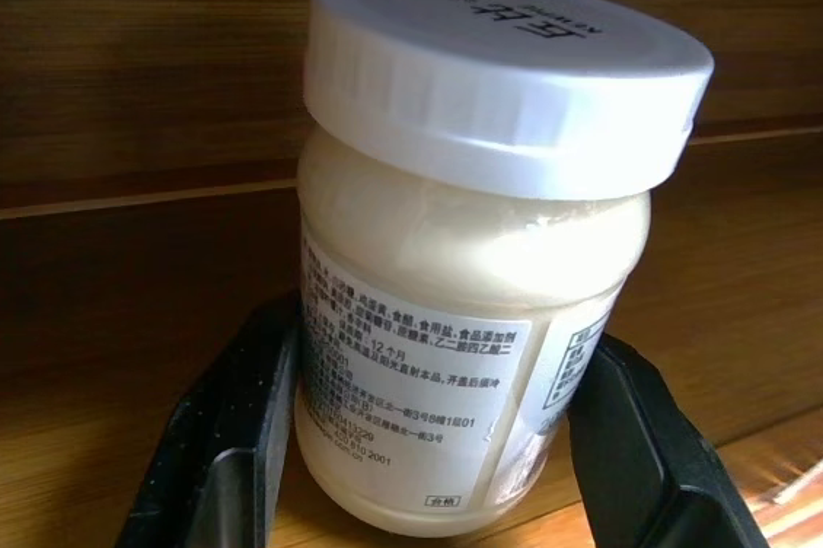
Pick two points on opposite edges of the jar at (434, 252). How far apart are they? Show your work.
True size ≈ 4.4 cm
Edge pixels: (301, 237), (627, 276)
Size in pixels = √((627 − 301)² + (276 − 237)²) = 328 px
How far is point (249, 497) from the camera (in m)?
0.07
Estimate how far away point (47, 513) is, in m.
0.10
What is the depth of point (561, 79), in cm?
5.7
